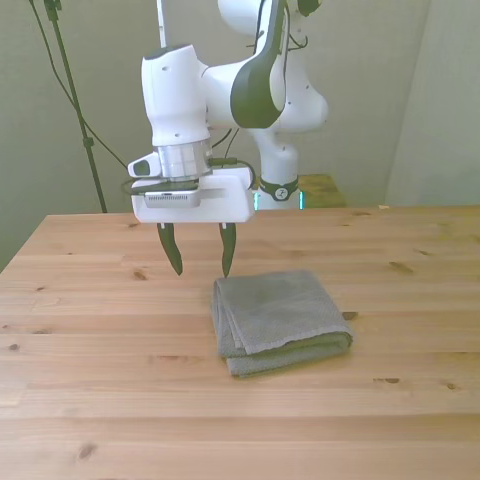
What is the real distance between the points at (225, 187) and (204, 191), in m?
0.036
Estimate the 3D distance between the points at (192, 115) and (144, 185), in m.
0.138
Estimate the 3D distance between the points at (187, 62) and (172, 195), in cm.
19.4
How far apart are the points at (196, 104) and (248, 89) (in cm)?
7.5
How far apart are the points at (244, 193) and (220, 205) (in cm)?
4.3
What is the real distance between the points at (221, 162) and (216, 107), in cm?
8.3
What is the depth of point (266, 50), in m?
0.579
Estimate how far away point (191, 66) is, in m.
0.536
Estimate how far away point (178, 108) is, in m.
0.537
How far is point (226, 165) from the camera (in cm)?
58.2
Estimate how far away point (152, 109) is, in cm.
54.7
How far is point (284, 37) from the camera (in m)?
0.624
